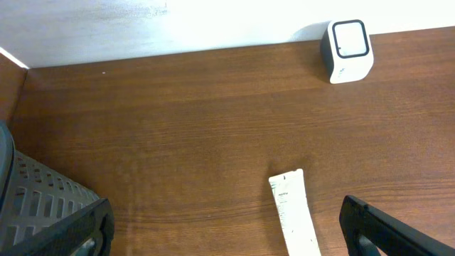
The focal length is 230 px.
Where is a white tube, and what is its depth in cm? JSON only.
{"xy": [286, 182], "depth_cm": 44.4}
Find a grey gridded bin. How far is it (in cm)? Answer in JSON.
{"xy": [43, 196], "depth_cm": 28.1}
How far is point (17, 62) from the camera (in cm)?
60.6
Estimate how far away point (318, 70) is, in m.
0.575
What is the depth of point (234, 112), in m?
0.538
